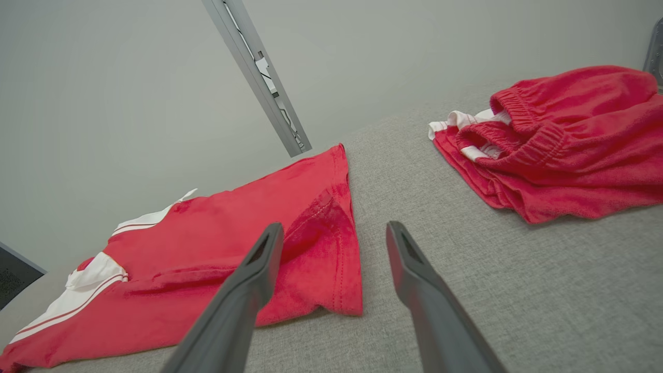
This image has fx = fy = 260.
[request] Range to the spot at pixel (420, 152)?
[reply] 0.272 m
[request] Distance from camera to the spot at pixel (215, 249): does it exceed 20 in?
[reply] Nope
